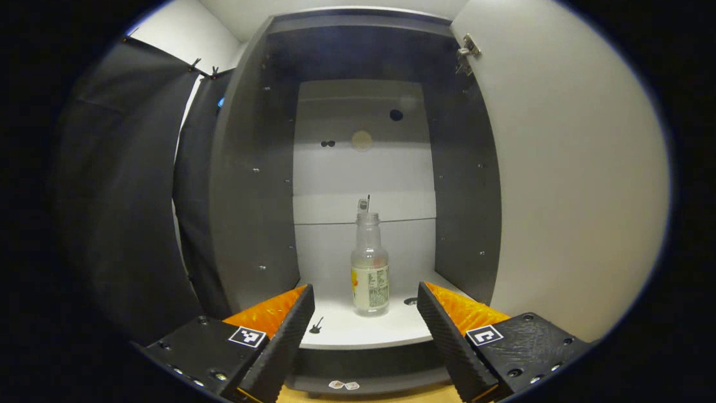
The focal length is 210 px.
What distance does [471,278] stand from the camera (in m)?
0.303

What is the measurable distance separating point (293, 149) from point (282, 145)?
82 mm

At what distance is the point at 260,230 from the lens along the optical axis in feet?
0.904

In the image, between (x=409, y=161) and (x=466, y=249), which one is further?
(x=409, y=161)

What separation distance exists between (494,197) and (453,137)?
6.71 inches

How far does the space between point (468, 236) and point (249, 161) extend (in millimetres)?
374

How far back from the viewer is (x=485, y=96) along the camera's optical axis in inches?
8.52

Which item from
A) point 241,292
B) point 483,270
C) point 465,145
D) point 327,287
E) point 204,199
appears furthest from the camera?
point 204,199

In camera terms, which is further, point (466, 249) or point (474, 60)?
point (466, 249)

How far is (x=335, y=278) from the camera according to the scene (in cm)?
46.2

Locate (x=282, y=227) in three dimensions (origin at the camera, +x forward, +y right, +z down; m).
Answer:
(0.374, -0.145, 0.057)

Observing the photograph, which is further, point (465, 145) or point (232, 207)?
point (465, 145)

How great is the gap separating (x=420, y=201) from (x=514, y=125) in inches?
12.15

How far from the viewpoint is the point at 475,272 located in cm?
29.2

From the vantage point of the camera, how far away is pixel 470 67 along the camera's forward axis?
0.737ft

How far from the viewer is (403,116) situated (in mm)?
472

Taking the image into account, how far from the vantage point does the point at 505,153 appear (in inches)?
8.15

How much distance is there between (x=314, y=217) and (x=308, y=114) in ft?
0.945

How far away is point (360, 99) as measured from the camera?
18.54 inches

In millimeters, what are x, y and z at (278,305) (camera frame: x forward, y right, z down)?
(112, -52, 76)

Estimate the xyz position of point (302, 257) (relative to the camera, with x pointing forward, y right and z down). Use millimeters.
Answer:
(461, -131, 150)

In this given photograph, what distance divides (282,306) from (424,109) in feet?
1.798

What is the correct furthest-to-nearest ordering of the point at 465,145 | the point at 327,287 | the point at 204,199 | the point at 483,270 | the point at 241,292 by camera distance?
the point at 204,199
the point at 327,287
the point at 465,145
the point at 483,270
the point at 241,292
